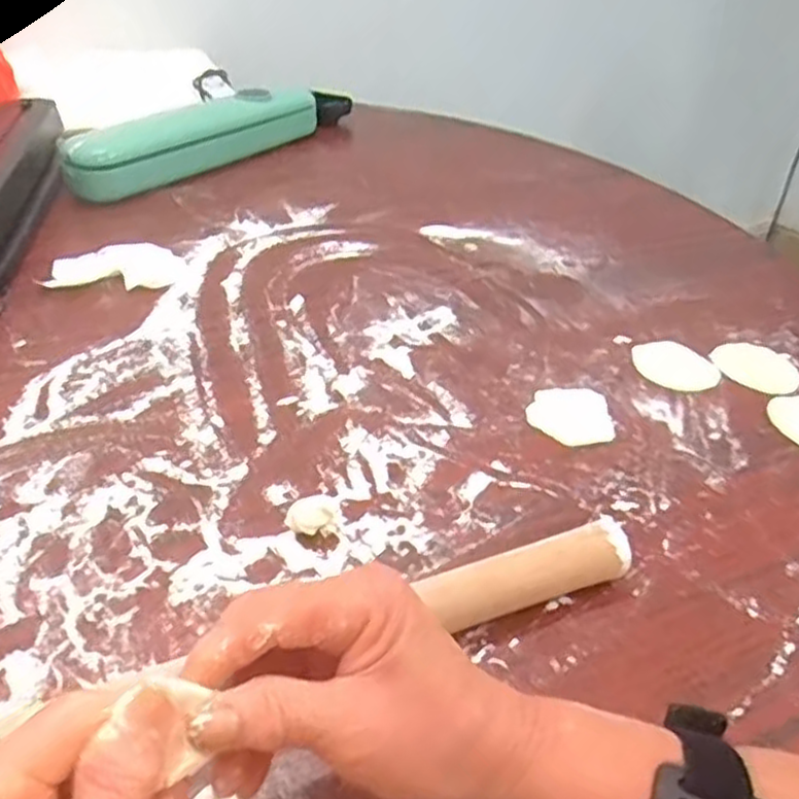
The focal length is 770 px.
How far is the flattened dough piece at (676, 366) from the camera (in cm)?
55.0
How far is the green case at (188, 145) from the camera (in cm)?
84.4
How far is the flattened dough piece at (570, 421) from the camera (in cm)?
49.5
